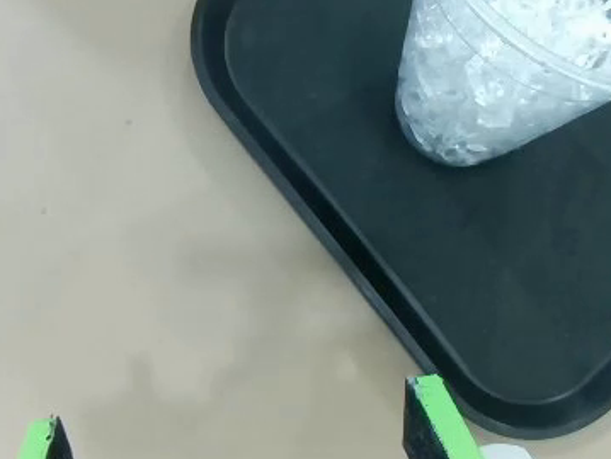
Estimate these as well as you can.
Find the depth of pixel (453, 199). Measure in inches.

It's roughly 10.5 in from the lens.

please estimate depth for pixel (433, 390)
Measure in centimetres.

Close to 13.1 cm.

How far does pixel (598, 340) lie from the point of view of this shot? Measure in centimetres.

It's 26.1 cm away.

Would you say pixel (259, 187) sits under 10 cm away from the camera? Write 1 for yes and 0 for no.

0

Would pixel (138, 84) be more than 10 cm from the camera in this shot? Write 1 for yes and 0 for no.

1

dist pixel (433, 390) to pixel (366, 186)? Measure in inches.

About 5.7 in.

